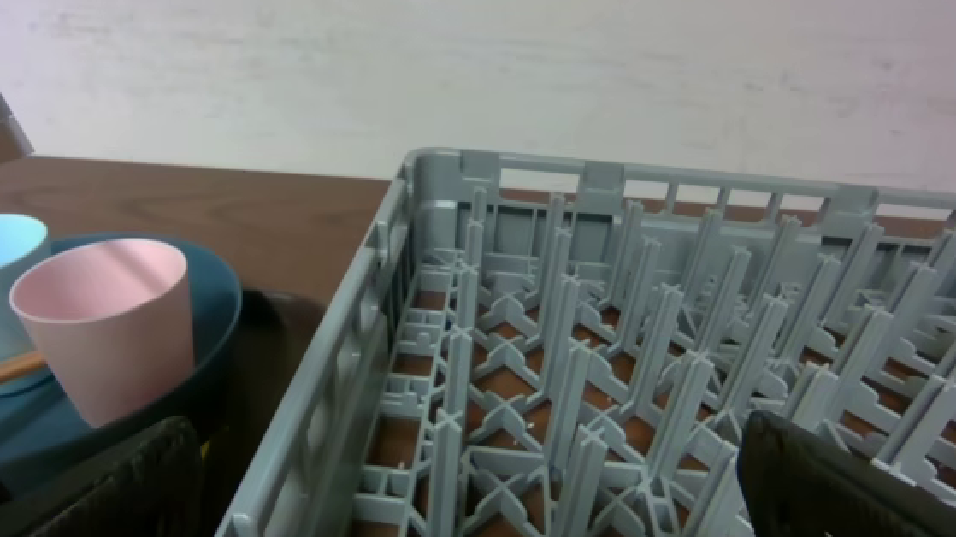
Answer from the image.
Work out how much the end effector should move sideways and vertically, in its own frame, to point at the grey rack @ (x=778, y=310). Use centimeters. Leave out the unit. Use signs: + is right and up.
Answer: [16.2, -6.9]
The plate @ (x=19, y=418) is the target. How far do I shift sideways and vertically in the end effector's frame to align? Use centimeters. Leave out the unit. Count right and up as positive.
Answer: [-23.6, -13.0]
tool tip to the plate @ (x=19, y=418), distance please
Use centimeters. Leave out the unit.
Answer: 31.4
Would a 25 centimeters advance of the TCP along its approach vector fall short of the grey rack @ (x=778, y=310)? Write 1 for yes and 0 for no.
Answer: 0
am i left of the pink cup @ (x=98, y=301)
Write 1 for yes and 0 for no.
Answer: 0
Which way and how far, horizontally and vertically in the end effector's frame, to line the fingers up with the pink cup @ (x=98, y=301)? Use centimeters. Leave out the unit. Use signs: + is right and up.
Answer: [-19.3, -7.2]
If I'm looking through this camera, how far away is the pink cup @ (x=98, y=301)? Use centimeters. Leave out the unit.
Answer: 29.4
